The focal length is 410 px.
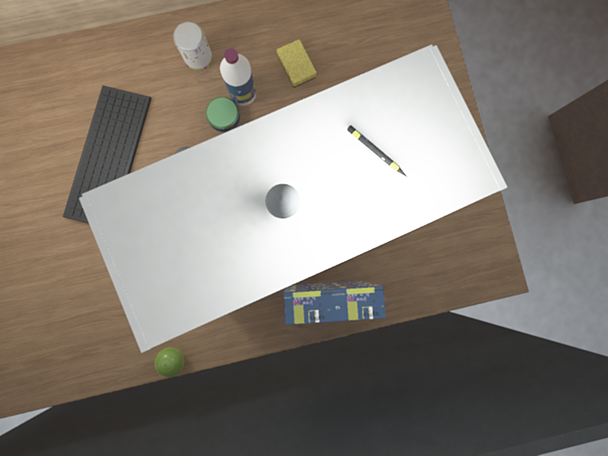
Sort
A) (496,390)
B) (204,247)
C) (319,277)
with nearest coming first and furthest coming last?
(204,247), (496,390), (319,277)

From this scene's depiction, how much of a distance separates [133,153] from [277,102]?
39.5 centimetres

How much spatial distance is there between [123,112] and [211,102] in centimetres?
23.3

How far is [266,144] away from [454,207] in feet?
0.829

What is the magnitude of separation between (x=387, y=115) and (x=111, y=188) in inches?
14.32

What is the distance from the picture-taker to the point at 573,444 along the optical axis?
1.936ft

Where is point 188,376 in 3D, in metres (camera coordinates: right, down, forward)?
(-0.453, 0.584, 1.625)

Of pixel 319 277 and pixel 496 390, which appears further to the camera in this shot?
pixel 319 277

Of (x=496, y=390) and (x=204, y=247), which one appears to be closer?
(x=204, y=247)

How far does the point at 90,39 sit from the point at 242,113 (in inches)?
17.96

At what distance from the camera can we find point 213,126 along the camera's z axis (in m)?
1.058

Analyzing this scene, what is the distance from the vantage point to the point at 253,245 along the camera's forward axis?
0.515 meters

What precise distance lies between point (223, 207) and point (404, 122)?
25.6cm

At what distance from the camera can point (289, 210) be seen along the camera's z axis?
484 mm

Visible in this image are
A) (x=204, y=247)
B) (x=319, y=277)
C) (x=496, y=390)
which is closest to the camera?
(x=204, y=247)

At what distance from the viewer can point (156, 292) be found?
508 mm

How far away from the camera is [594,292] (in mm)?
1836

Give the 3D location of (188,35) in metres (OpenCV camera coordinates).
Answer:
(-0.279, -0.464, 0.996)

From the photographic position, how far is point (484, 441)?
62.2 cm

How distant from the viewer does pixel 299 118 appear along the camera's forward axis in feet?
1.745

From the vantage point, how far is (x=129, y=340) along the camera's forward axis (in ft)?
3.386

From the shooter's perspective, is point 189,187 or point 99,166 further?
point 99,166

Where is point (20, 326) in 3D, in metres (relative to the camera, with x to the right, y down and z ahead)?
(-0.707, 0.246, 1.032)
